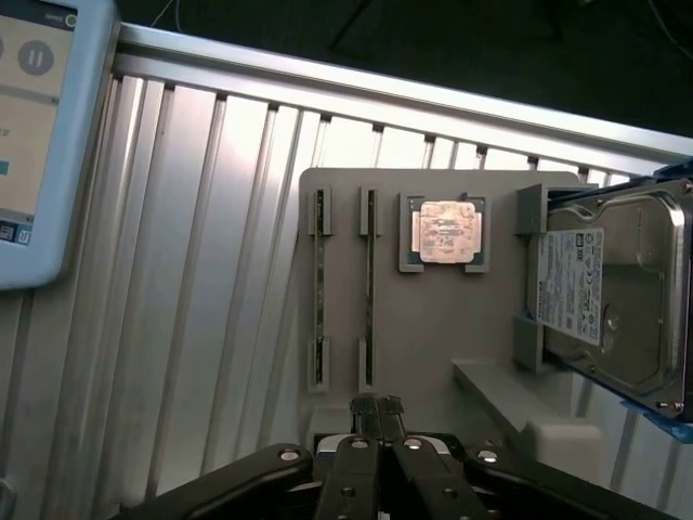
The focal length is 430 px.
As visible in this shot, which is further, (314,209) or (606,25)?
(606,25)

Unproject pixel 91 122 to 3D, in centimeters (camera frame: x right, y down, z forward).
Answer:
(-17.6, -9.9, 29.2)

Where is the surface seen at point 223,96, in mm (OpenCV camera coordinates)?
(-92, -127, 321)

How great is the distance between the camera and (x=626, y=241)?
200 millimetres

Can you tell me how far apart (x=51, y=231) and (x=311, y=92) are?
0.675 feet

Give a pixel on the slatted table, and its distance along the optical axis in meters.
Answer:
(184,271), 0.321 meters

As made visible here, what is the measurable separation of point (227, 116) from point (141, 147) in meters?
0.069

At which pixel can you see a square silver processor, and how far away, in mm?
(444, 231), 300 mm

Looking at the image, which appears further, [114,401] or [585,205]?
[114,401]

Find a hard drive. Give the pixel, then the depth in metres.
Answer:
(612, 293), 0.211 metres

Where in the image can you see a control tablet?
(33,141)

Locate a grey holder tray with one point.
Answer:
(433, 347)

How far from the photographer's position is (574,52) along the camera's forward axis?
112.5 centimetres

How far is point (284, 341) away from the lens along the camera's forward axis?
1.063ft

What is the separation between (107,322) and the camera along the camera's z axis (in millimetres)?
323

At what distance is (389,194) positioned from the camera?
0.312 m

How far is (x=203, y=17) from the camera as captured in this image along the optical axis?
43.66 inches

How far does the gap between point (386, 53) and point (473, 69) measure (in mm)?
236

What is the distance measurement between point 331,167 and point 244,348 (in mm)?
152

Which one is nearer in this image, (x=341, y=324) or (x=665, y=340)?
(x=665, y=340)

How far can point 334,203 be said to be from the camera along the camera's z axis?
12.31 inches

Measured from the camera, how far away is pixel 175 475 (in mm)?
328
